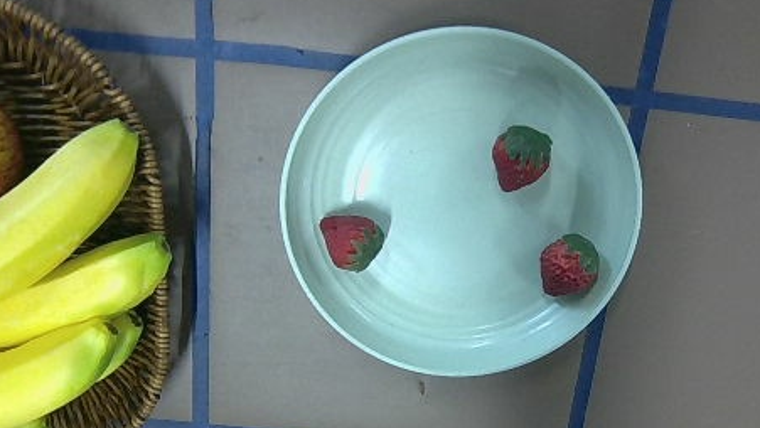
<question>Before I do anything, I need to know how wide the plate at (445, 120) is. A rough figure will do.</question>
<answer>Roughly 20 centimetres.</answer>
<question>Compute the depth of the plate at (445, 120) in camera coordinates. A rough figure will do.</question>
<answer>Roughly 43 centimetres.</answer>
